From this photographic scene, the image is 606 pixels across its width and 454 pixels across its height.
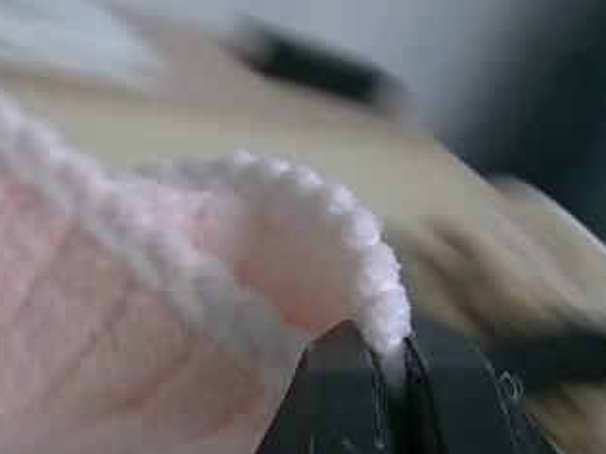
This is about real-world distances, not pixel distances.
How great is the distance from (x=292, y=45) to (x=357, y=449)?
723 mm

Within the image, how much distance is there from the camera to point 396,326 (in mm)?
88

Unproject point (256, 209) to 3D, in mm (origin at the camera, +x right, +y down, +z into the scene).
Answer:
(-7, -2, 109)

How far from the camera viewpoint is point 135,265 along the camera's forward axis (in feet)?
0.380

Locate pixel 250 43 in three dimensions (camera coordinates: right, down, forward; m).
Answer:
(-0.051, -0.180, 0.755)

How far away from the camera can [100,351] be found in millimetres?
114

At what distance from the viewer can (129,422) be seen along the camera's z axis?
108 millimetres

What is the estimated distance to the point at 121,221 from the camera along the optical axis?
11.8 centimetres

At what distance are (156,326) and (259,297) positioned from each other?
18 millimetres

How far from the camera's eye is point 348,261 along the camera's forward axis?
0.097 m

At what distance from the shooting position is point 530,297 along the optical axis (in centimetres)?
42.8

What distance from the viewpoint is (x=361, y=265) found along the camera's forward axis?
96mm

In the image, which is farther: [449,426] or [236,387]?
[236,387]

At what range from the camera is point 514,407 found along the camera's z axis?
0.239 ft

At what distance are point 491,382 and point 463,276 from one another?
0.378 m

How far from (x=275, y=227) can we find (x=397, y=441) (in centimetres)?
3.8

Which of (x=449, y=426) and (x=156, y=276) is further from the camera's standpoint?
(x=156, y=276)

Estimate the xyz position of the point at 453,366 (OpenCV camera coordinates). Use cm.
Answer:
(1.6, 1.5, 7.8)

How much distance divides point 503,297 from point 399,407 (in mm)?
367

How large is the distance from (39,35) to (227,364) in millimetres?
455
